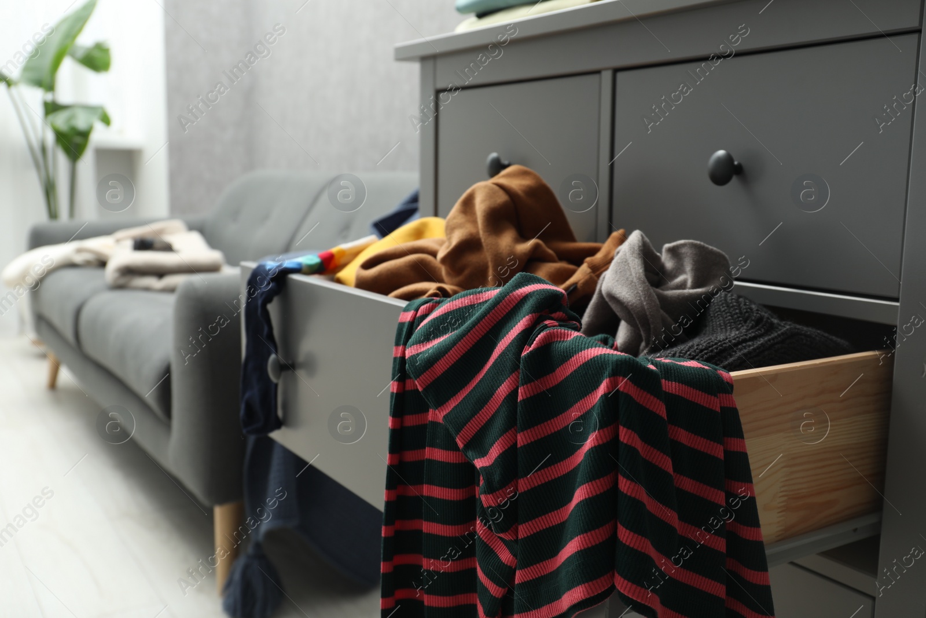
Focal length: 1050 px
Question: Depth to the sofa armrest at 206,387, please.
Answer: 2153 mm from the camera.

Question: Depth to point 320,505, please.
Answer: 2173 mm from the camera.

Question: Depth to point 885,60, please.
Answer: 1299 mm from the camera.

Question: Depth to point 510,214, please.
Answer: 1562 mm from the camera.

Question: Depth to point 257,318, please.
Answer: 1721 mm from the camera.

